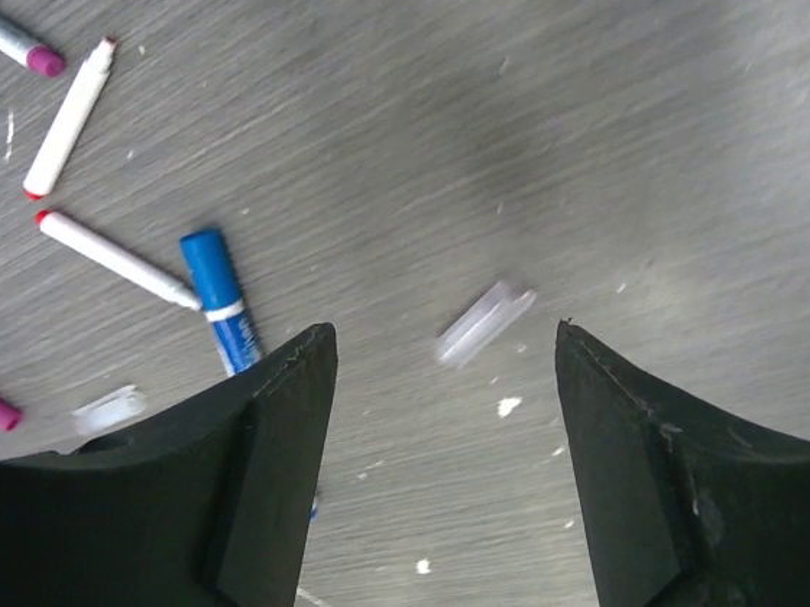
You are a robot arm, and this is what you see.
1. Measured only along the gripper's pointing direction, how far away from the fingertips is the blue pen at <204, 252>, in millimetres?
66 millimetres
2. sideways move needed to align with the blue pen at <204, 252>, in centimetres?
9.5 centimetres left
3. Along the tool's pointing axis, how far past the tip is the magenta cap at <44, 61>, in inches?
4.5 inches
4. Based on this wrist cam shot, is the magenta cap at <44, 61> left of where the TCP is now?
yes
